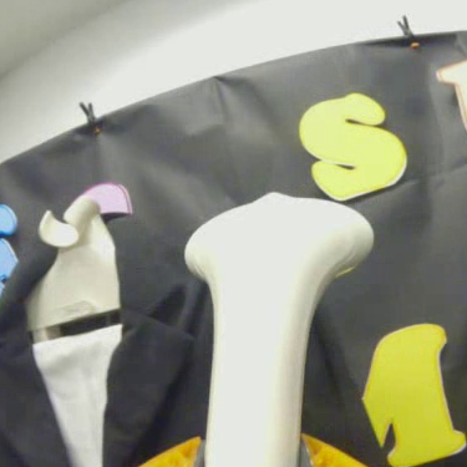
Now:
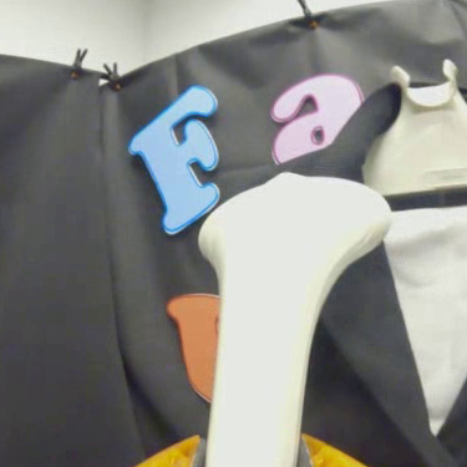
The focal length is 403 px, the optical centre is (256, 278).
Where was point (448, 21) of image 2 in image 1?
[211, 106]
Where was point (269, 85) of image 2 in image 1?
[59, 198]
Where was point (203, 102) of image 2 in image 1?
[6, 221]
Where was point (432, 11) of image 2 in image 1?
[198, 98]
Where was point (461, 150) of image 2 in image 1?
[87, 283]
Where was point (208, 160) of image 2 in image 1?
[13, 276]
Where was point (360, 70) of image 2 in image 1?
[131, 173]
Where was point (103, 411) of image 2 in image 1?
out of view
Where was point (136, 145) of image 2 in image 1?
out of view
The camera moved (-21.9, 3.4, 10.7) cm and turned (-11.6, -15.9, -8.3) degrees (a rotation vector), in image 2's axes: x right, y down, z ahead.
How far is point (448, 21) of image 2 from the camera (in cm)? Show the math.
In image 1: (211, 106)
Lens distortion: too large to triangulate
Depth by eye ~ 61.0 cm
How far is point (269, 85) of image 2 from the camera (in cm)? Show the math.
In image 1: (59, 198)
Lens distortion: too large to triangulate
Depth by eye ~ 83.1 cm
